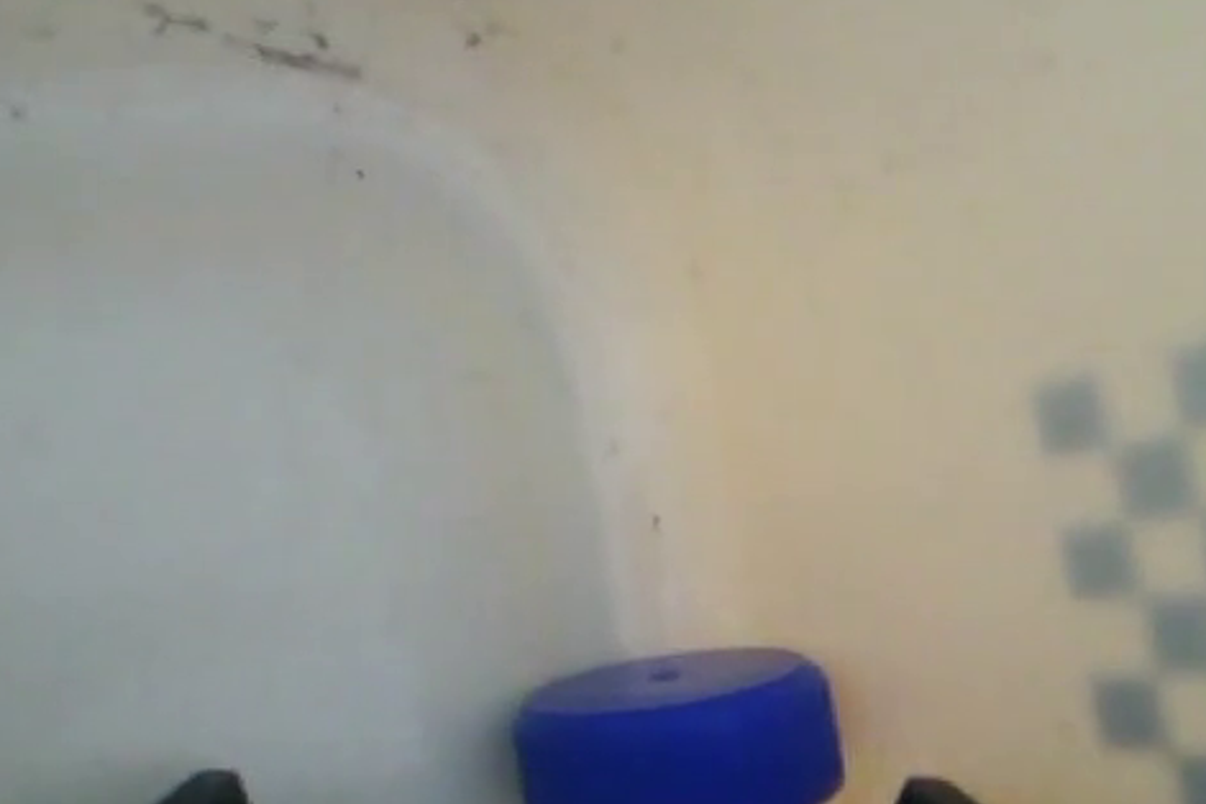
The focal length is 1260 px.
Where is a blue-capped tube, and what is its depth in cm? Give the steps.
Position in the image: (679, 746)
Endpoints: (520, 773), (836, 724)
Apparent size = √((836 − 520)² + (773 − 724)²) = 320 px
Physical size ≈ 3.1 cm
Depth = focal length × physical size / apparent size = 1260 × 3.1 / 320 = 12.2 cm
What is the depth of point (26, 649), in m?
0.117
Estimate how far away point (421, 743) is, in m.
0.131
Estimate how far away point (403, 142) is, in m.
0.136
